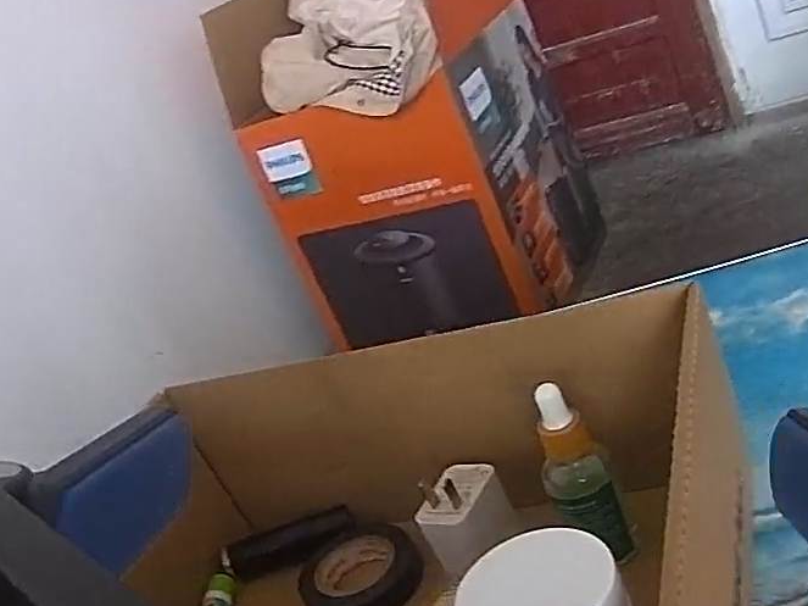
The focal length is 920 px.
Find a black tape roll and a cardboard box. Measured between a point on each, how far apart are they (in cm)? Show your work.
Black tape roll: at (367, 573), depth ~ 44.0 cm
Cardboard box: at (441, 215), depth ~ 146.0 cm
Offset across the image ~ 17.5 cm
Depth offset = 146.0 - 44.0 = 102.0 cm
Distance = sqrt(offset across the image**2 + depth offset**2) = sqrt(17.5**2 + 102.0**2) = 103.5 cm
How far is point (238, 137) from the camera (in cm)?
152.0
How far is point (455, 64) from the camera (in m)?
1.388
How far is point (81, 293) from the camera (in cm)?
122.8
